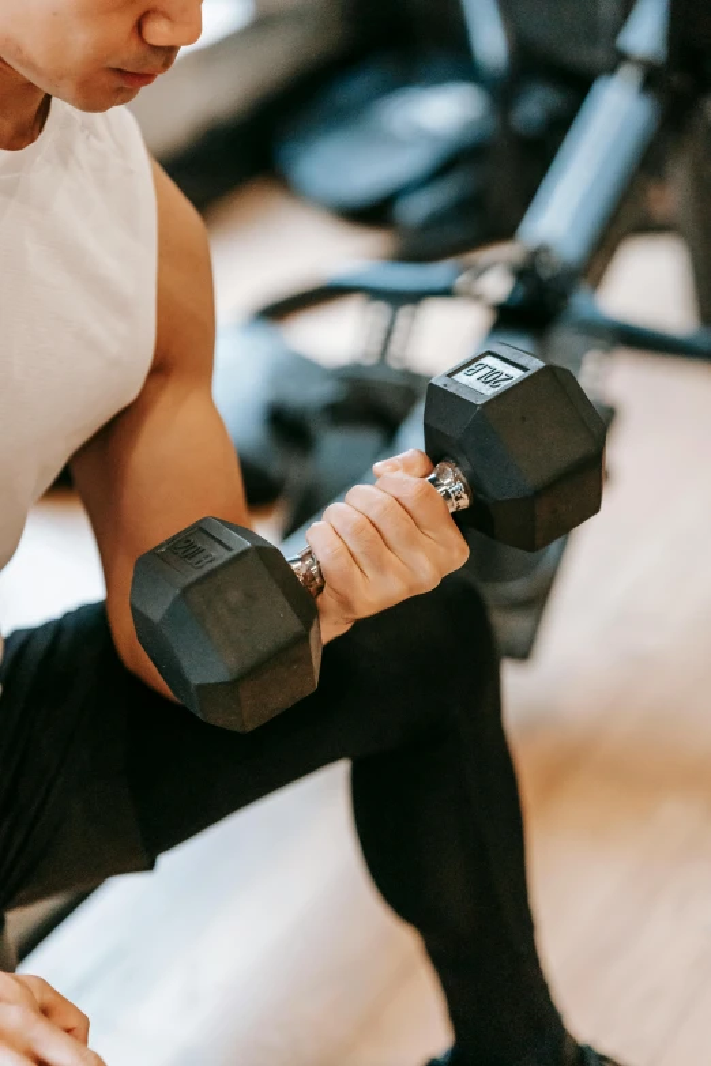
(1) From this photo, how wide is the hexagonal dumbbell head @ (226,625)?
Solution: 103 millimeters
(2) Find the distance between the dumbbell and the camera.
Solution: 954 millimeters
(3) Along whichever side is longest, how long is the dumbbell?
Solution: 262 millimeters
(4) What's the length of the vector from the chrome dumbbell handle @ (440,482) to the hexagonal dumbbell head @ (226,625)?
Solution: 161 millimeters
